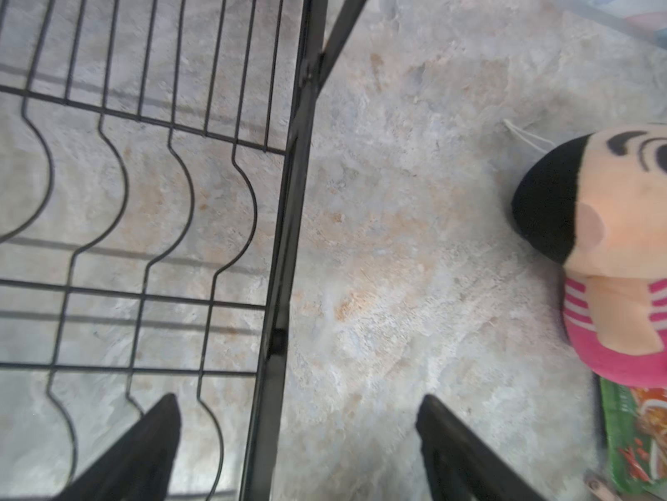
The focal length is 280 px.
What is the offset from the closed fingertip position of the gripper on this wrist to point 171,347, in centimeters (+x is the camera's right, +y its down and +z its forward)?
(-8.8, 0.4, 6.6)

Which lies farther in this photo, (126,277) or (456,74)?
(456,74)

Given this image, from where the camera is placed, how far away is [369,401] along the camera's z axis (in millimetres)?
208

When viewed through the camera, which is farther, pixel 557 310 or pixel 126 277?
pixel 557 310

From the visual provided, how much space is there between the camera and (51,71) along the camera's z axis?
142 mm

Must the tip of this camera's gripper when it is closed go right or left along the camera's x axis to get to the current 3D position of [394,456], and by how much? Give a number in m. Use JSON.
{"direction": "right", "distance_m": 0.054}

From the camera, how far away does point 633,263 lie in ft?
0.681

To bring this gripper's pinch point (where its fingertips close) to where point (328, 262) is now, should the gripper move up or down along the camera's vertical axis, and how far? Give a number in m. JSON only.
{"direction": "up", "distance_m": 0.043}

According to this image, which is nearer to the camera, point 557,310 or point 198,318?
point 198,318

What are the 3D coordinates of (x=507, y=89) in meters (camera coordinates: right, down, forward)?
(0.159, -0.140, 0.282)

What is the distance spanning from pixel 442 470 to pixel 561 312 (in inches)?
10.20

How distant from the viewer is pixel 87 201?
145 millimetres

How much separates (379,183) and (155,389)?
7.85 inches

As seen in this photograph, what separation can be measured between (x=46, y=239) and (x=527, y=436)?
14.77 inches

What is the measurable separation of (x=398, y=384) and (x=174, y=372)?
6.20 inches

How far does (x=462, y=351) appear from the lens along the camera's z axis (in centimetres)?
23.9

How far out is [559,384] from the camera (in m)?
0.274

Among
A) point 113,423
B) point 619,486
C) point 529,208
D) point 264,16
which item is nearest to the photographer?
point 113,423

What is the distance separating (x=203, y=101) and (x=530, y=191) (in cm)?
24.8

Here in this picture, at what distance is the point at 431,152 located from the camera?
0.792 ft

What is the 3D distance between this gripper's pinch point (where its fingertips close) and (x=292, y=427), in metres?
0.112

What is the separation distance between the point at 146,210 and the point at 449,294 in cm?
22.7

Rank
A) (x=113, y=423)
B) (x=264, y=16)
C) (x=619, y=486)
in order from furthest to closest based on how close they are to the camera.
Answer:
(x=619, y=486), (x=264, y=16), (x=113, y=423)

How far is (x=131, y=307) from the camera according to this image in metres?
0.152

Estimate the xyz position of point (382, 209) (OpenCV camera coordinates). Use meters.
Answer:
(0.036, -0.029, 0.221)

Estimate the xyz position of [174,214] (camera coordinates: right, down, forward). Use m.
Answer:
(-0.098, -0.021, 0.162)

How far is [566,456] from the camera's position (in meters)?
0.271
